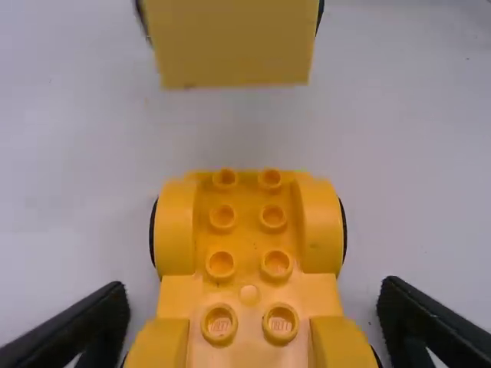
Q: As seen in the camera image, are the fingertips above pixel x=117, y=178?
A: No.
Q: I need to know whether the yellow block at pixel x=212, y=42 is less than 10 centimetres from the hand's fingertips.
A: Yes.
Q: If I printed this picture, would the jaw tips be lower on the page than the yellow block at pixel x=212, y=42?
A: Yes.
